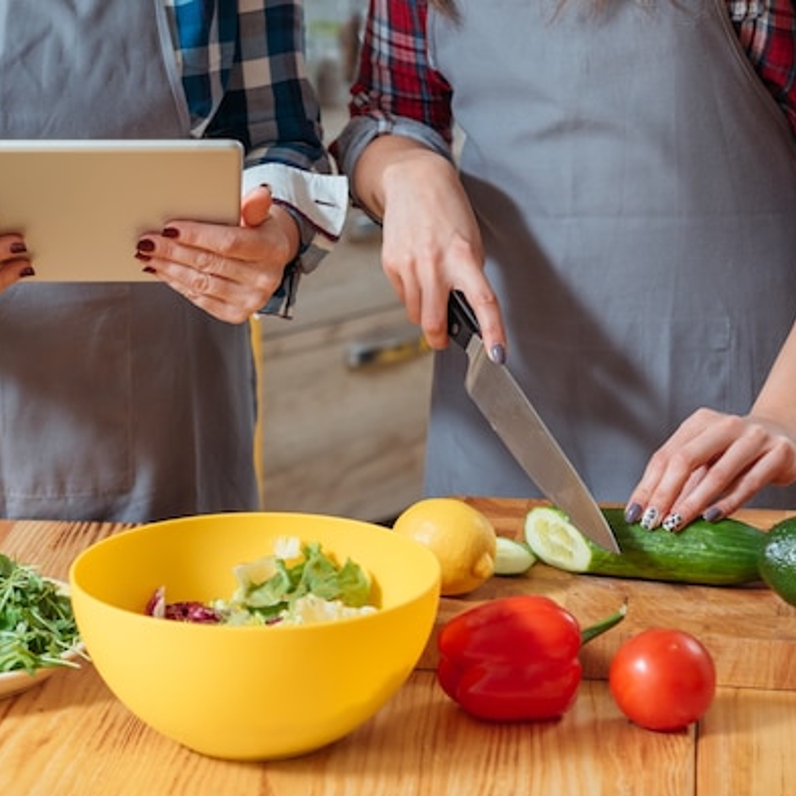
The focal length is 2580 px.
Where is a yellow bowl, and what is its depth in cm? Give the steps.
Position in the image: (250, 663)
Endpoints: (80, 626), (424, 639)
Span in the image = √((424 − 80)² + (639 − 626)²) = 344 px
Physical span ≈ 21.7 cm
Distance = focal length × physical span ÷ span in the image = 2580 × 21.7 ÷ 344 = 162.8 cm
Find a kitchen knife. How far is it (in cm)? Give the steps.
Position in the image: (523, 428)
Endpoints: (450, 294), (614, 551)
Span in the image = √((614 − 450)² + (551 − 294)²) = 305 px
Physical span ≈ 23.5 cm
Distance = focal length × physical span ÷ span in the image = 2580 × 23.5 ÷ 305 = 198.8 cm
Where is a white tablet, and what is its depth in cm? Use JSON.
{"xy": [75, 193], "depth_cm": 188.5}
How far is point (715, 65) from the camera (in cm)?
222.8
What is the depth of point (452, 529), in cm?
187.1
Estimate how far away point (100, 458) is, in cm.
222.2
